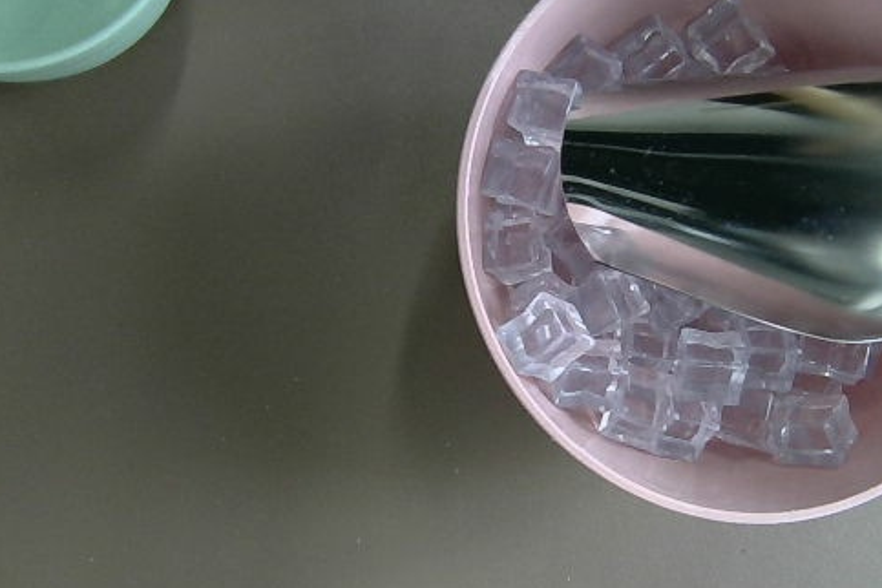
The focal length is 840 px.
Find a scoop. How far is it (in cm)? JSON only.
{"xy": [835, 207], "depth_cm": 26.6}
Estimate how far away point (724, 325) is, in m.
0.32
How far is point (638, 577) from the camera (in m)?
0.37
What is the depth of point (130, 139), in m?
0.34
